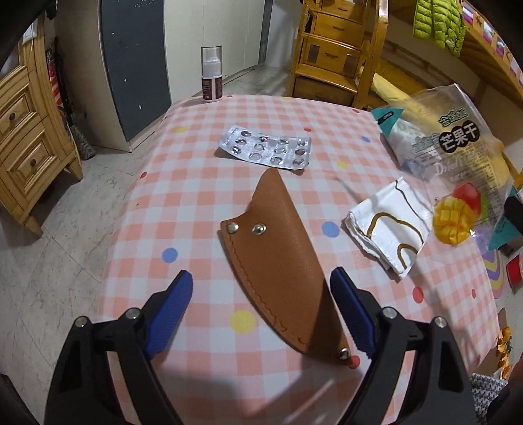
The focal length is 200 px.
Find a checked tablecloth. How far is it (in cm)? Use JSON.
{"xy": [182, 203], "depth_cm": 15.6}
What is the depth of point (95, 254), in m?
0.531
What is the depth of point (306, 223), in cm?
15.4
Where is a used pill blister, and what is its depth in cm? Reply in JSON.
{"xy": [266, 150], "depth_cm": 20.2}
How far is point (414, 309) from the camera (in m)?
0.115
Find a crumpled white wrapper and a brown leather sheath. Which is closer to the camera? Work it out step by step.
Crumpled white wrapper: at (389, 226), depth ≈ 15.0 cm
Brown leather sheath: at (281, 262), depth ≈ 12.0 cm
Comparison: 12.0 < 15.0
Answer: brown leather sheath
